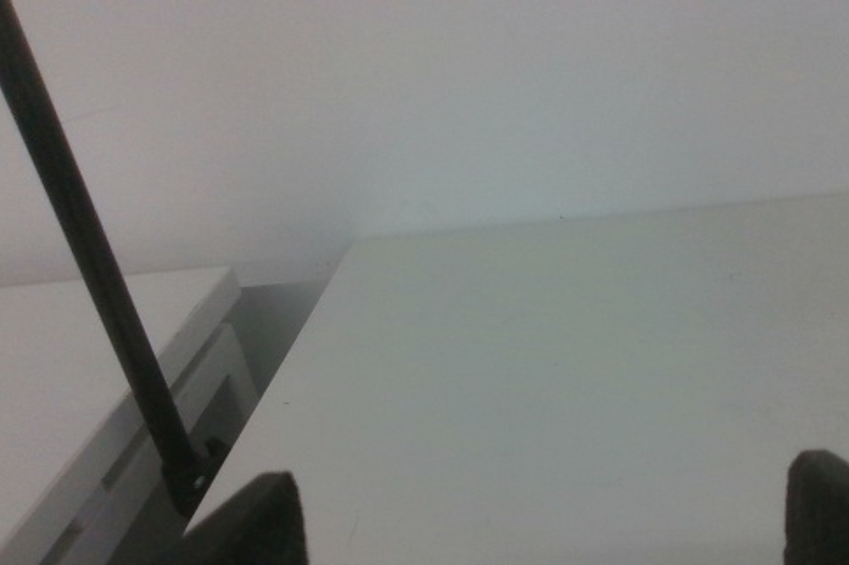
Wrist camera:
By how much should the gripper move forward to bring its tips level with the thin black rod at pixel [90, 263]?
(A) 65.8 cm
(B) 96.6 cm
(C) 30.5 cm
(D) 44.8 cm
(C) 30.5 cm

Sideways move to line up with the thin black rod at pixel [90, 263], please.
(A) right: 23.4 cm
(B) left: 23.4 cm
(B) left: 23.4 cm

